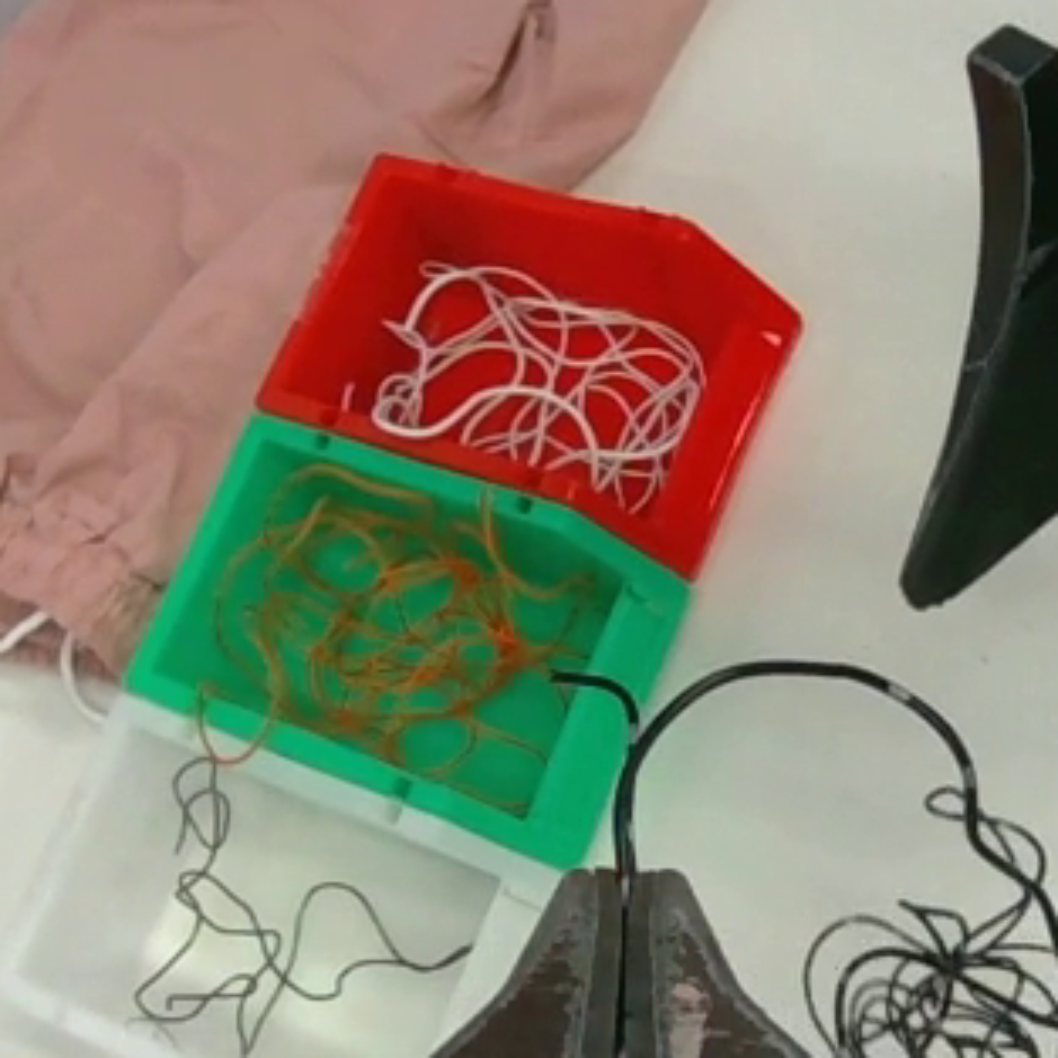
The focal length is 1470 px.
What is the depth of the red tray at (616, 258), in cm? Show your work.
True size ≈ 18.3 cm
Edges: (328, 258), (753, 425)
Apparent size = √((753 − 328)² + (425 − 258)²) = 457 px
Depth = focal length × true size ÷ apparent size = 1470 × 18.3 ÷ 457 = 58.9 cm
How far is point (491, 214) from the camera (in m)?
0.592
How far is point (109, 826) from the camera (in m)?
0.552
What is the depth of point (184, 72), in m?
0.694
